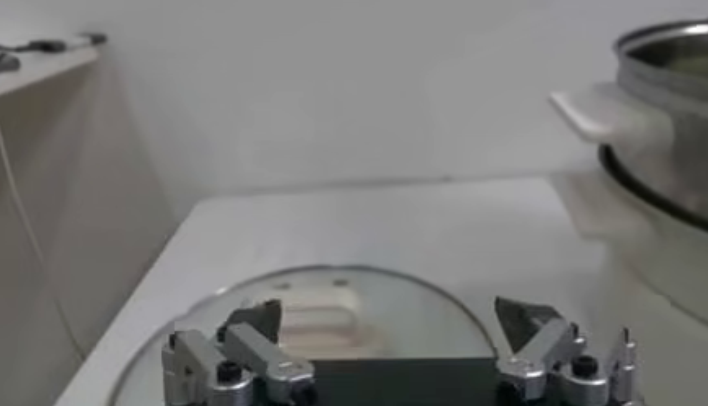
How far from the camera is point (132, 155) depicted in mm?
714

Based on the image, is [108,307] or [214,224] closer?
[214,224]

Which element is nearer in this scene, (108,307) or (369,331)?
(369,331)

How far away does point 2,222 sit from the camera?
0.765 metres

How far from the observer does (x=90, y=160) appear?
28.35 inches

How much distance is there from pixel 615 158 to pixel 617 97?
46 millimetres

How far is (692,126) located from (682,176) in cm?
2.8

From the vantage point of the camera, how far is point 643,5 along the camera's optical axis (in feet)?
1.981

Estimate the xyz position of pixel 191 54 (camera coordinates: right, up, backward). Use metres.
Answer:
(-0.200, 0.183, -0.655)

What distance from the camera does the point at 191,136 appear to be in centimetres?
69.9

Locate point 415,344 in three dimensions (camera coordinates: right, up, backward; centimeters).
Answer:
(4.7, -10.9, -41.9)

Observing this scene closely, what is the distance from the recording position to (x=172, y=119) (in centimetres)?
69.0

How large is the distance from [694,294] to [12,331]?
923 millimetres

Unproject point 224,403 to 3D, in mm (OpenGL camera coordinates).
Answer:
(-36, -56, -152)

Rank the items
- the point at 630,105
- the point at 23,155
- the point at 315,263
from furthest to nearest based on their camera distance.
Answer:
the point at 23,155
the point at 315,263
the point at 630,105

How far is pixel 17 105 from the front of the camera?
0.690 metres

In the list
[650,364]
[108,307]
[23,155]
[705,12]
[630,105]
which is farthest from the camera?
[108,307]

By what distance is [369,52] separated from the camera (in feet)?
2.110

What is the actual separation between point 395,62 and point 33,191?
52.7 cm

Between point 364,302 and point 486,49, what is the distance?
1.145 ft

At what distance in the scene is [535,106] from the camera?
661mm

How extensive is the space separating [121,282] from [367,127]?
435mm
